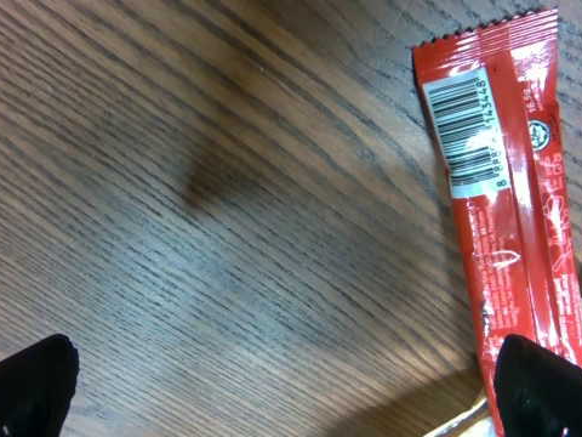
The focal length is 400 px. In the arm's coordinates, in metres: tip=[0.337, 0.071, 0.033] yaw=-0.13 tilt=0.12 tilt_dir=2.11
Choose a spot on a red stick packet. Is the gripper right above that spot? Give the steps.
Red stick packet: at (488, 67)
Spot straight below the gripper: (287, 275)
Gap right in the image ≈ 0.052 m
Gap up in the image ≈ 0.067 m
Image right, in the arm's axes = (cos(yaw), sin(yaw)) = (cos(-0.13), sin(-0.13)) = (0.992, -0.130)
Image up, in the arm's axes = (-sin(yaw), cos(yaw)) = (0.130, 0.992)
Move = gap right × image right + gap up × image up = 0.052 × (0.992, -0.130) + 0.067 × (0.130, 0.992) = (0.060, 0.060) m
Goal = tip + move = (0.337, 0.071) + (0.060, 0.060) = (0.397, 0.131) m
Length of the move = √(0.060² + 0.060²) = 0.085 m
Lined up (within 0.02 m)? 0.085 ≥ 0.02, so no
